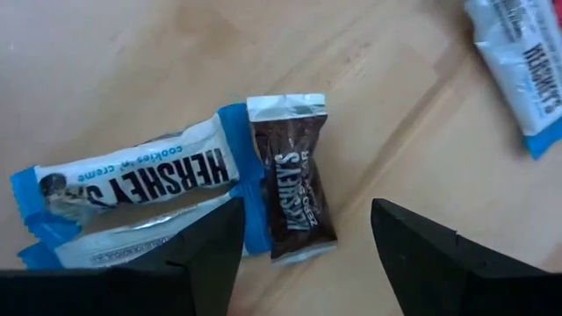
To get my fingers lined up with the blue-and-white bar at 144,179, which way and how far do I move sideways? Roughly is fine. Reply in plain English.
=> Just about 6 centimetres left.
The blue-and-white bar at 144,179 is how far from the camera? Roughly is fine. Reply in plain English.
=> That's 11 centimetres.
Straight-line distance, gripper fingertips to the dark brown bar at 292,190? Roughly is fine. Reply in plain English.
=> The fingertips are 1 centimetre from the dark brown bar at 292,190.
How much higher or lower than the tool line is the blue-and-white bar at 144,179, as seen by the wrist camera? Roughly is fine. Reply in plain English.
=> The blue-and-white bar at 144,179 is 1 centimetre up.
